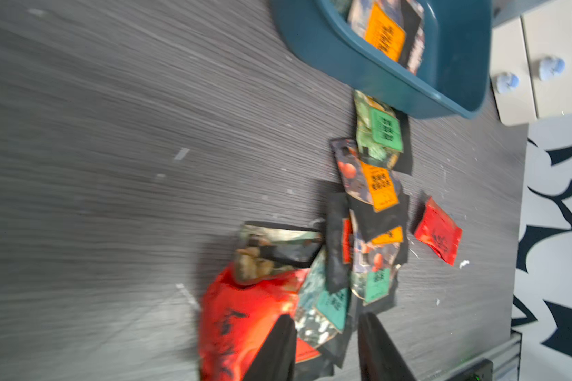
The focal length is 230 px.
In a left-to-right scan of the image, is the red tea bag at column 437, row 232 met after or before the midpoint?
After.

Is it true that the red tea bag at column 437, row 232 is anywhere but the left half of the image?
Yes.

